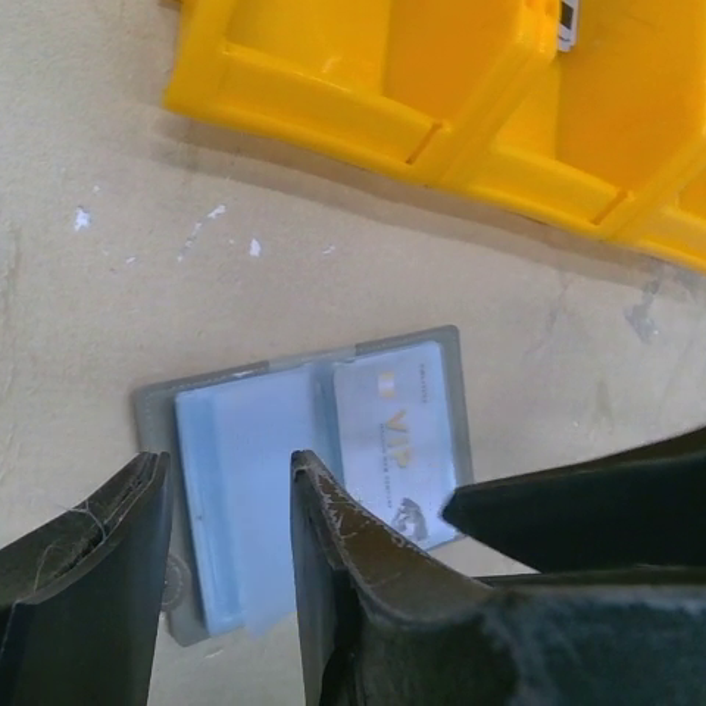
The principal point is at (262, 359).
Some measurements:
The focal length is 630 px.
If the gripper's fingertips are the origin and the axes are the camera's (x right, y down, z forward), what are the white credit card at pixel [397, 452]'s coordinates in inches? (2.7, 0.6, 5.2)
